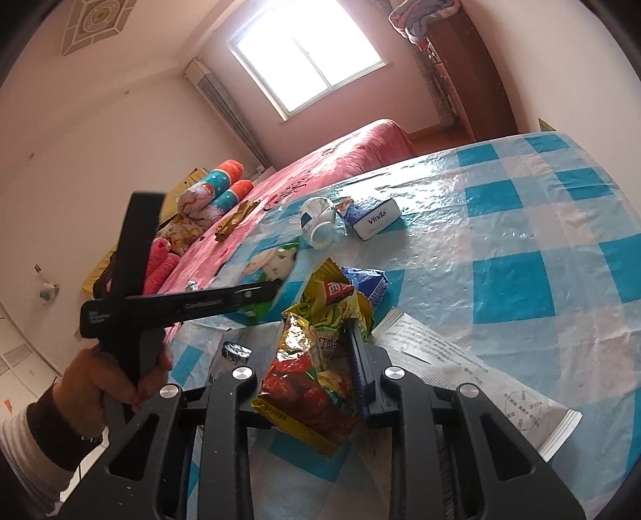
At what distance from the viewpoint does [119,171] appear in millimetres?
1827

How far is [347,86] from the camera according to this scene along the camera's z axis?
210.7 centimetres

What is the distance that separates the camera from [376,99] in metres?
2.112

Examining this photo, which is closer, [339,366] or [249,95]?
[339,366]

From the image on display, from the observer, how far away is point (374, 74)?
1.910m

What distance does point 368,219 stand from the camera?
0.808ft

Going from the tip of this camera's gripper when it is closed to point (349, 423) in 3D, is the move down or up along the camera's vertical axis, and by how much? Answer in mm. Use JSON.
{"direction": "down", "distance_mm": 29}

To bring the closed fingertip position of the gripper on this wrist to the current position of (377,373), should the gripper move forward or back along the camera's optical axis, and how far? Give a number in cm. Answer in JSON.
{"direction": "back", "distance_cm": 4.7}

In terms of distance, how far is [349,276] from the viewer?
0.203m

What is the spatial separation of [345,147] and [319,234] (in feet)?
3.627

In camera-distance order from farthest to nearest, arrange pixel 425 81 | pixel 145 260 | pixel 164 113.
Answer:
pixel 164 113, pixel 425 81, pixel 145 260

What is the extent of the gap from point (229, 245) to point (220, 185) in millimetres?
1294

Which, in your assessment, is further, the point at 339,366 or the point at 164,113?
the point at 164,113

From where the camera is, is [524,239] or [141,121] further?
[141,121]

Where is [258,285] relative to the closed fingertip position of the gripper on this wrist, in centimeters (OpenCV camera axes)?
(-5.7, -1.8, 8.3)

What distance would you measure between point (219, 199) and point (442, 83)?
2313 mm

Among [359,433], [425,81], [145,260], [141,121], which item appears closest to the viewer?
[359,433]

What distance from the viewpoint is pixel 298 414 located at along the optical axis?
7.5 centimetres

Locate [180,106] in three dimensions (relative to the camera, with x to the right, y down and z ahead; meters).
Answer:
(-1.872, -2.082, 2.341)

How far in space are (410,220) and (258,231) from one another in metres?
0.334

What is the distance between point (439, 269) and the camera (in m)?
0.176

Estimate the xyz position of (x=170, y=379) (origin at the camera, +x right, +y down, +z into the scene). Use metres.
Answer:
(-0.209, 0.158, 0.265)

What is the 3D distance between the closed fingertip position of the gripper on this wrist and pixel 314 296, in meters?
0.022

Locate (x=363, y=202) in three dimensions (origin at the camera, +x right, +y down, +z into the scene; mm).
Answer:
(45, -69, 265)

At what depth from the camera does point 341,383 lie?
0.303ft

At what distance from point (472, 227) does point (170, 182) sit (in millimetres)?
2947

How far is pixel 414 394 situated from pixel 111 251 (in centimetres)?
262.1
